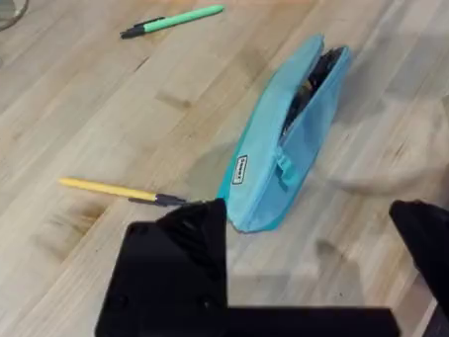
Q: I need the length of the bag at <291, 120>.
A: It's 224 millimeters long.
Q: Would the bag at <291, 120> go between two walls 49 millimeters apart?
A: No.
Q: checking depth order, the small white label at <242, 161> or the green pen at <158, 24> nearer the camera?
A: That would be the small white label.
